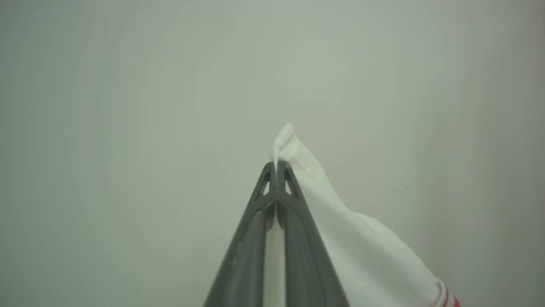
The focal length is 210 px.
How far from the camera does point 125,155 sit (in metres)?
0.362

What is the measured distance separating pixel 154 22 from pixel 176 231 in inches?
15.51

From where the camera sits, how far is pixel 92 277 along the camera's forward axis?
333 millimetres

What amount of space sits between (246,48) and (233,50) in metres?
0.027

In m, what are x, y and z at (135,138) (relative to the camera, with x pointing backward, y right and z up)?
(-0.369, -0.250, 0.046)

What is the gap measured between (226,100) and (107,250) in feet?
1.130

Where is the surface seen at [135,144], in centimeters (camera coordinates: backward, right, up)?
(-36.8, -24.9, 3.5)

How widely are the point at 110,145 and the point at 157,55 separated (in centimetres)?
18.7

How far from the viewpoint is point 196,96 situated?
0.396 m

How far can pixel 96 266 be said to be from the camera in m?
0.337

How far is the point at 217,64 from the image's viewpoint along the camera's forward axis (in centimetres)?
40.4

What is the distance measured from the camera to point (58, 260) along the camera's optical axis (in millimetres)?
319

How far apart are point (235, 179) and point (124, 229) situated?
0.214 m

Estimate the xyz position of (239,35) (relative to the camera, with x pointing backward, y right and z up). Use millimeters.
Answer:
(-413, -67, 260)

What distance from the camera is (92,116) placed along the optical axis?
13.61 inches

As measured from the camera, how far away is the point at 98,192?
0.346 meters

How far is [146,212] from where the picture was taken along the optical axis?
36.8 cm

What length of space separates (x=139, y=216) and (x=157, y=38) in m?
0.332
